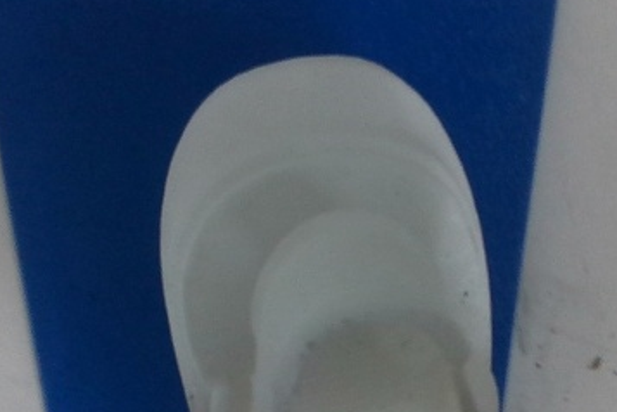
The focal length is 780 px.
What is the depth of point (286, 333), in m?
0.130
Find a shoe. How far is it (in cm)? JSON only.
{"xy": [324, 265], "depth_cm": 13.4}
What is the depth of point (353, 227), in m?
0.140
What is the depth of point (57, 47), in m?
0.145
